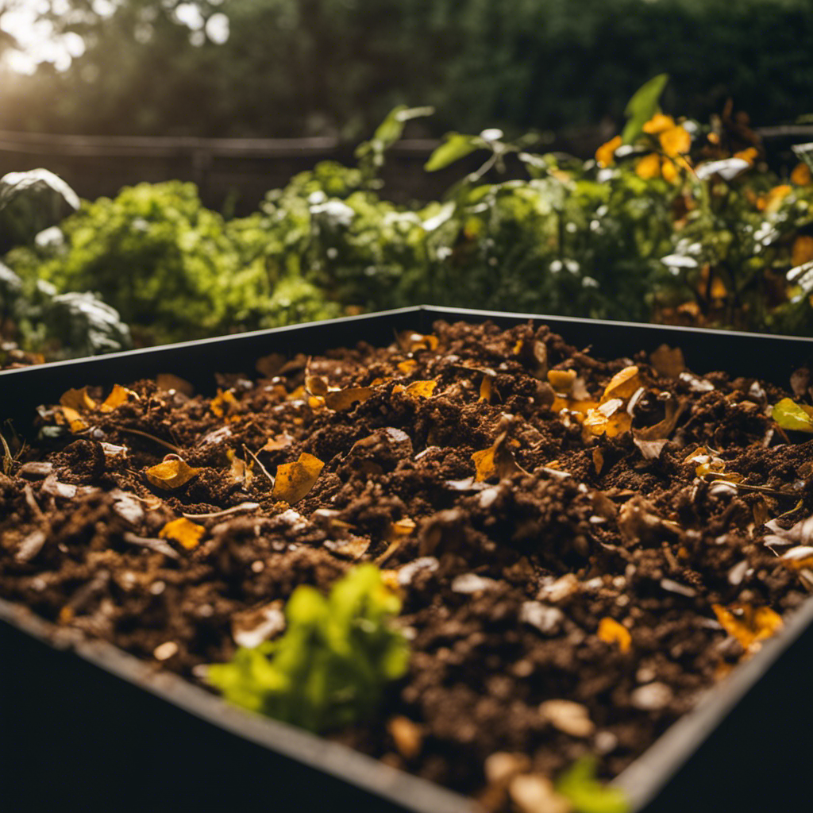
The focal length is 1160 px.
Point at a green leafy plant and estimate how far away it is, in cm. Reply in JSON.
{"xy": [322, 656], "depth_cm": 60.2}
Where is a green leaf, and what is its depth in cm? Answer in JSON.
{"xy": [643, 106], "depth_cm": 132.9}
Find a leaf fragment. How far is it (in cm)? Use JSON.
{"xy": [748, 623], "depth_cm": 70.0}
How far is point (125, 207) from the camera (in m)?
1.602
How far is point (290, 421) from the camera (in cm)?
95.8
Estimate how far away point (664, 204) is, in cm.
131.6
